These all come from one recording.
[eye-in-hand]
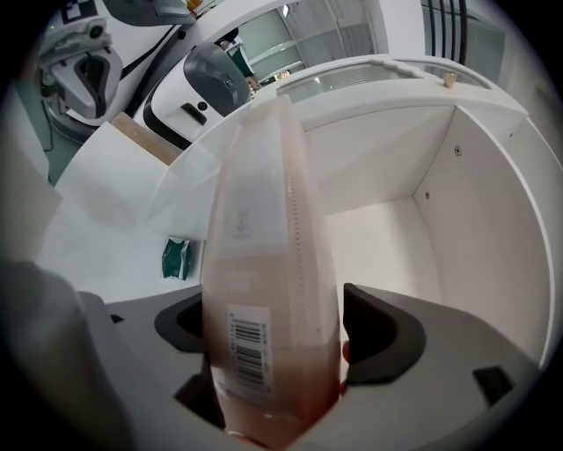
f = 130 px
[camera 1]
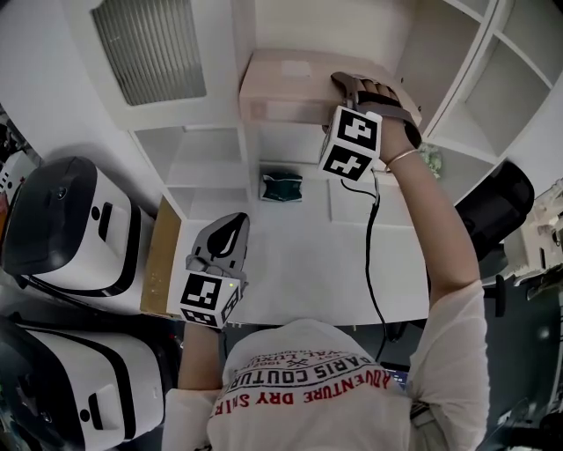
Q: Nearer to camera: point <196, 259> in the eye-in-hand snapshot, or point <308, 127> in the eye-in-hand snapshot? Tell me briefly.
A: Point <308, 127> in the eye-in-hand snapshot is in front.
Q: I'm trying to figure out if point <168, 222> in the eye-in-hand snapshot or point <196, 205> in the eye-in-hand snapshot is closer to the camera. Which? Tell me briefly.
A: The closer one is point <196, 205> in the eye-in-hand snapshot.
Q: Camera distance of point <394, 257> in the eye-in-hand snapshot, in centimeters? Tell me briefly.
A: Maybe 22.6cm.
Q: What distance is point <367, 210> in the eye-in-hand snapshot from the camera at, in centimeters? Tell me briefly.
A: Around 28.3cm.
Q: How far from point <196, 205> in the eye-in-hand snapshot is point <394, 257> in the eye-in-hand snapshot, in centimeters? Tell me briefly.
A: approx 42.9cm
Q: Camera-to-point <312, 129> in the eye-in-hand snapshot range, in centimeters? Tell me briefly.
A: I'd say 12.7cm.
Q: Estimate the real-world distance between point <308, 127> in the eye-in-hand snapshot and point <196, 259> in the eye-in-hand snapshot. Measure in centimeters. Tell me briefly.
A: Best guess: 54.7cm.
